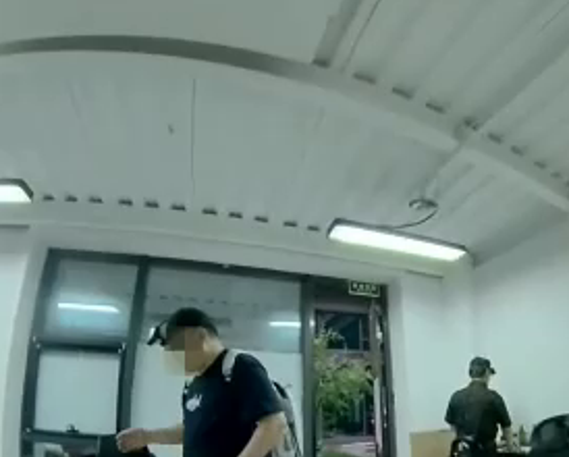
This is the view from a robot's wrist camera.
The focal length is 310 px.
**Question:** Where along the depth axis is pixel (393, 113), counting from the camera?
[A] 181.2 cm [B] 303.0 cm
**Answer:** [A]

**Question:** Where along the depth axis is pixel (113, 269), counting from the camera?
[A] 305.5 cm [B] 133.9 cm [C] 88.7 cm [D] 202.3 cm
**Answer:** [A]

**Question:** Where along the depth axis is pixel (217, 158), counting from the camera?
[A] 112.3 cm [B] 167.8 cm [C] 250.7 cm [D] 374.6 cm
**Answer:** [C]

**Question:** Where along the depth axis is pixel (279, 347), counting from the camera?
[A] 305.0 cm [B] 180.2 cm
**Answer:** [A]

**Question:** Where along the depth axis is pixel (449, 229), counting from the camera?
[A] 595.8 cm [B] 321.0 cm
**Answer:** [B]

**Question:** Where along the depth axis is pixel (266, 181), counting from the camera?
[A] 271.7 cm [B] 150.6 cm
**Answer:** [A]

